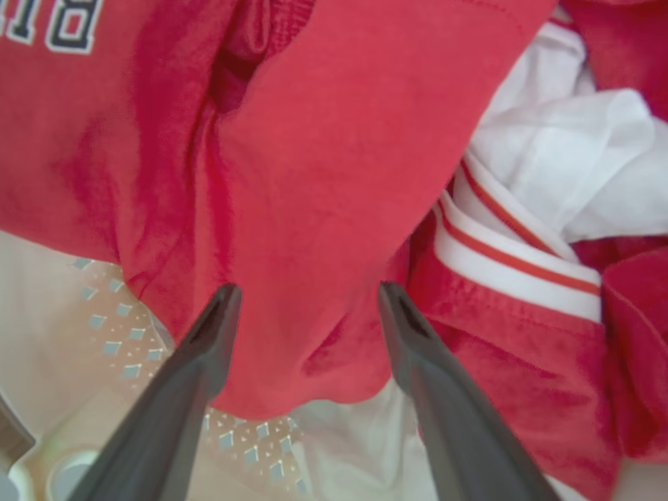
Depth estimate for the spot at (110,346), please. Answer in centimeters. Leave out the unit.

14.4

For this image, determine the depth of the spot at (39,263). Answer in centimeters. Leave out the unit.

12.6

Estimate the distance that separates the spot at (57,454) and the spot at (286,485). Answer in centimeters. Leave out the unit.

9.3

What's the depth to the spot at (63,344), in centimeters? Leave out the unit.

12.8

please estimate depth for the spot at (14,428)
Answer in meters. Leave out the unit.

0.100

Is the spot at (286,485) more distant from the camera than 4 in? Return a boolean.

true

